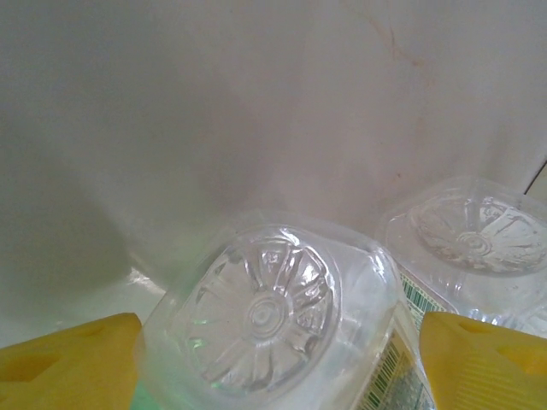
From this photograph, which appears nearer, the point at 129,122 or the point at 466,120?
the point at 129,122

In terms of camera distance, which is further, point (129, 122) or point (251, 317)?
point (251, 317)

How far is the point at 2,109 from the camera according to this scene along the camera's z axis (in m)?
0.07

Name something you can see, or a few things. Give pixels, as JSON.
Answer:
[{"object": "clear bottle", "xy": [265, 317]}]

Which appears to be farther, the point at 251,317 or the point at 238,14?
the point at 251,317

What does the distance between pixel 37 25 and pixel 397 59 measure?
0.10 metres

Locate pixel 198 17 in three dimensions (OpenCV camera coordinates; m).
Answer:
(-0.017, -0.043, 0.076)

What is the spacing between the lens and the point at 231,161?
0.10 meters

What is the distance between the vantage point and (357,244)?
14.1 centimetres

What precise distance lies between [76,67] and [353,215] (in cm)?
10.1

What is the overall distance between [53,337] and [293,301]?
6.5cm

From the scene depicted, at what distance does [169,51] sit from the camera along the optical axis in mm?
77

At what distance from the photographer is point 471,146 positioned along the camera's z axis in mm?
146

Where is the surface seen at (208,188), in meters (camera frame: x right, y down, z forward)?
(-0.019, -0.005, 0.098)

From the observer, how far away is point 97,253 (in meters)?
0.09

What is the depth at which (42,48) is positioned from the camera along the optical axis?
0.07 meters

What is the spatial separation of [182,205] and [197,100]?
0.098 feet

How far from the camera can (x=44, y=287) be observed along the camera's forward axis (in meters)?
0.09
